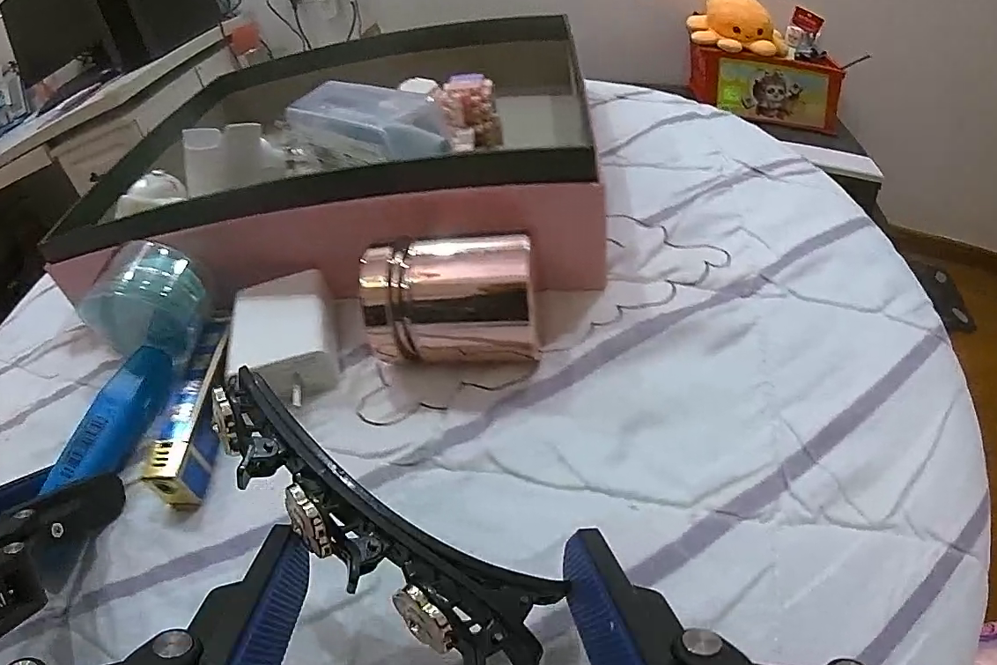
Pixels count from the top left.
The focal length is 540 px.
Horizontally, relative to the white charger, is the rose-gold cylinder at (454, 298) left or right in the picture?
Right
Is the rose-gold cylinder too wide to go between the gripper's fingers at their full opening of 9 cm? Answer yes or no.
No
